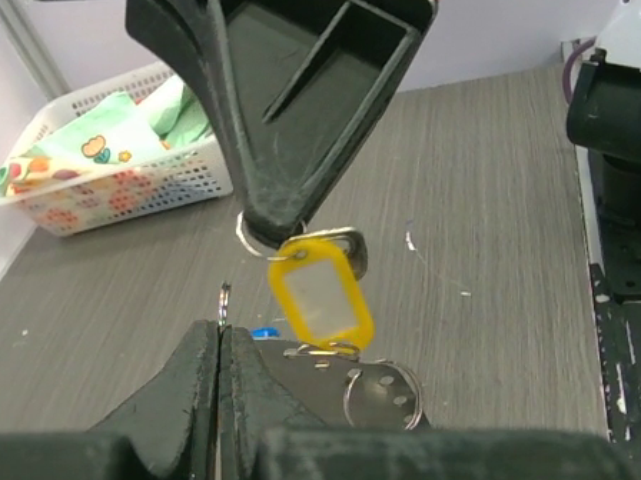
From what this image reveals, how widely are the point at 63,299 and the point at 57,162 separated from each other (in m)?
0.168

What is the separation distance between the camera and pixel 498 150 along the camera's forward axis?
0.699m

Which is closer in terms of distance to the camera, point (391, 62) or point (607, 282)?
point (391, 62)

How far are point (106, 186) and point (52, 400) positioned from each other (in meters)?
0.271

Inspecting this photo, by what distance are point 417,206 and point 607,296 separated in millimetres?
208

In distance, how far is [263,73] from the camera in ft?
0.614

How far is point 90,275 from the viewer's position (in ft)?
2.446

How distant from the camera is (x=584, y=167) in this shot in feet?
2.081

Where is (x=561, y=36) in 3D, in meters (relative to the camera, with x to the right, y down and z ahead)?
(0.284, -0.243, 0.797)

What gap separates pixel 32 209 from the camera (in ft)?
2.496

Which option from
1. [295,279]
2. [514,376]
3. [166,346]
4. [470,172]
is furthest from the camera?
[470,172]

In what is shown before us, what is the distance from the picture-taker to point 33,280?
77.1cm

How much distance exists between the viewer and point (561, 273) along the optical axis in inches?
21.81

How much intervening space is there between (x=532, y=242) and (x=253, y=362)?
51.6 centimetres

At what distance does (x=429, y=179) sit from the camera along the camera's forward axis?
2.286 ft

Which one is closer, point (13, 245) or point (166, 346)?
point (166, 346)

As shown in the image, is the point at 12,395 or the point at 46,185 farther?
the point at 46,185

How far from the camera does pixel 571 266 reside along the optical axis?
0.556 meters

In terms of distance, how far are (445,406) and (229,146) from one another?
0.369 m

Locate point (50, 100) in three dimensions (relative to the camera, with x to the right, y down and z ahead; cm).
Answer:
(-44.1, -23.0, 96.7)

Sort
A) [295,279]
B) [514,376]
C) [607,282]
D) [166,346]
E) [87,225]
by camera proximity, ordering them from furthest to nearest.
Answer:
[87,225] > [166,346] > [607,282] > [514,376] > [295,279]

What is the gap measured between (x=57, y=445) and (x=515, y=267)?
0.569 metres

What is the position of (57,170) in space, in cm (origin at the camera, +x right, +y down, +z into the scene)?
(-31.5, -8.4, 70.8)
